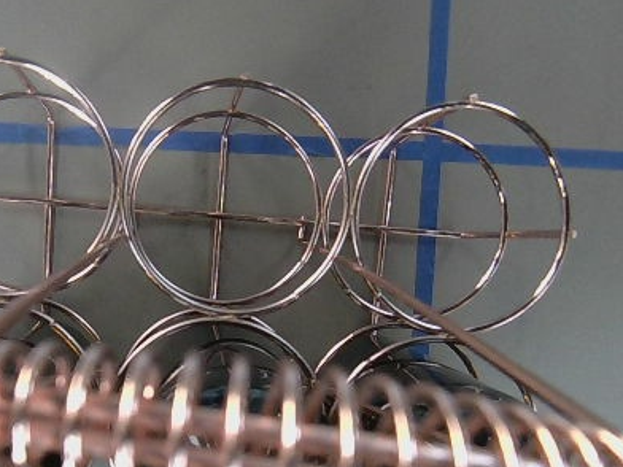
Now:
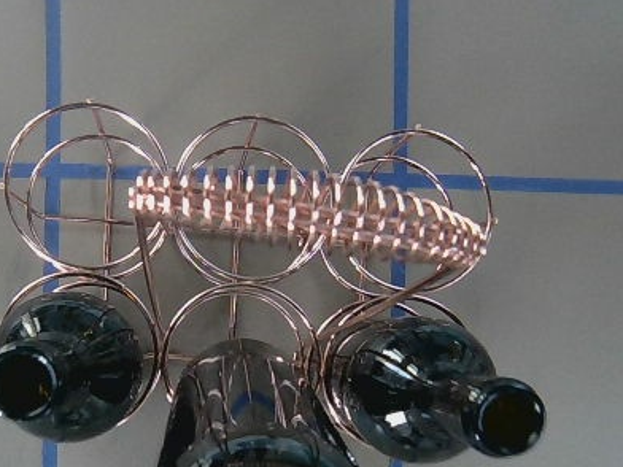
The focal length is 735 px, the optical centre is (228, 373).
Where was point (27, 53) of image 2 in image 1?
out of view
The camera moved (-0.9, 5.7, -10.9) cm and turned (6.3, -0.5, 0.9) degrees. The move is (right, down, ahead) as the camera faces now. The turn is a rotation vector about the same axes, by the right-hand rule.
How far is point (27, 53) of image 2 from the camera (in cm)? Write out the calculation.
Same point in image 1: out of view, so can't triangulate
Depth by eye ≈ 48.6 cm
